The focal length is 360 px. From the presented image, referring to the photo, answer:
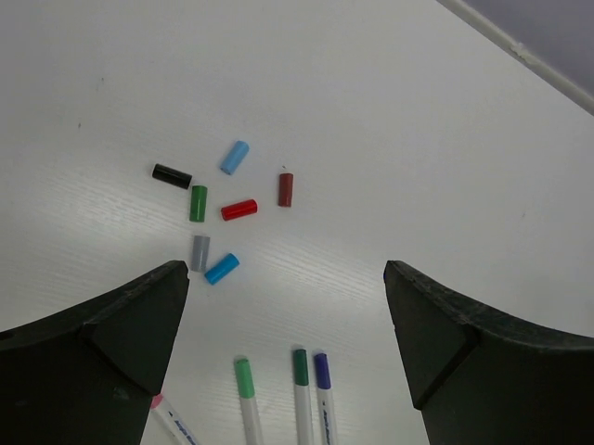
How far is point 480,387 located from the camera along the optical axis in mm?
73

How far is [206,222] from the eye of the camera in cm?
31.2

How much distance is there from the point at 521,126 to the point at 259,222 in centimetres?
37.2

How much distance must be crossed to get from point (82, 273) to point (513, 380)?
29.5 centimetres

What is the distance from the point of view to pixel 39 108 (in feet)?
0.890

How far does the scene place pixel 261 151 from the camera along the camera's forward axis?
0.334 m

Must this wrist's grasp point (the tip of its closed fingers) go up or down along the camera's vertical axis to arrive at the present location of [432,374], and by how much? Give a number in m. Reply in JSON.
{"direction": "down", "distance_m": 0.024}

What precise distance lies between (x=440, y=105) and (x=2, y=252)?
438 millimetres

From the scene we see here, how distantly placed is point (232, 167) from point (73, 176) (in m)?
0.123

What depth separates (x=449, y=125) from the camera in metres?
0.420

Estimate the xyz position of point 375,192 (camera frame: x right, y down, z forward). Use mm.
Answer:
(79, -37, 377)

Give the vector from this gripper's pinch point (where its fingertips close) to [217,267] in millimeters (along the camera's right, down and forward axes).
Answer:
(-64, 18, 159)

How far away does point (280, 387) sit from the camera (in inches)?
12.90

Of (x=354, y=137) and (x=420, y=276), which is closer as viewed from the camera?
(x=420, y=276)

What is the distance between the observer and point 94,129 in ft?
0.932

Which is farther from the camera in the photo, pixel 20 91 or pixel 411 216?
pixel 411 216

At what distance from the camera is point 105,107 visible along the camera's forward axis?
0.288 m

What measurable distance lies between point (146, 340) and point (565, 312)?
0.546 metres

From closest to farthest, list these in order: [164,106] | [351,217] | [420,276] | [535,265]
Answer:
[420,276] < [164,106] < [351,217] < [535,265]

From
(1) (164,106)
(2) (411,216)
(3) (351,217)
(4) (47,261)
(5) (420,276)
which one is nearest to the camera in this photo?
(5) (420,276)

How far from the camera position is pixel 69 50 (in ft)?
0.921

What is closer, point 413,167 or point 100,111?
point 100,111

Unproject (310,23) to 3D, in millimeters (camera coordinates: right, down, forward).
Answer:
(11, -204, 361)

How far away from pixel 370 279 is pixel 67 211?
0.900 feet

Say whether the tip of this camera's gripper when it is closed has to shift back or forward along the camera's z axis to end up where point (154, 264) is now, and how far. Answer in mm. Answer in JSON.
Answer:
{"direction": "forward", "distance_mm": 146}

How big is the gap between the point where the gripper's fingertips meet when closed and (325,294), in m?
0.208

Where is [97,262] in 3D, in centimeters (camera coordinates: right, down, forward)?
(-15.7, 2.7, 28.0)
